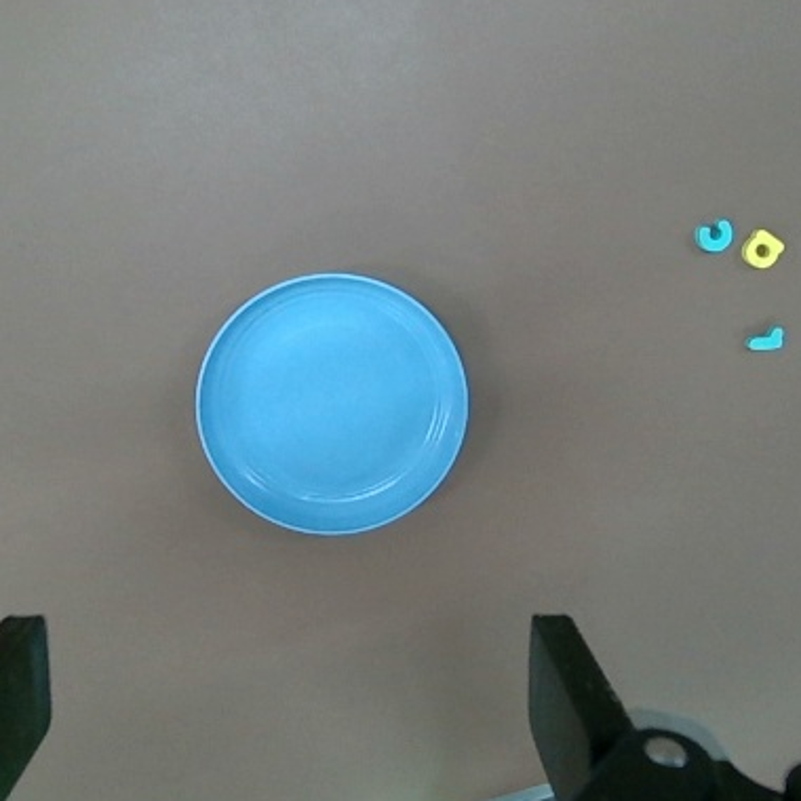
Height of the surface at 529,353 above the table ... 0 millimeters
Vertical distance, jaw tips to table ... 446 millimeters
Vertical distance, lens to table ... 596 millimeters
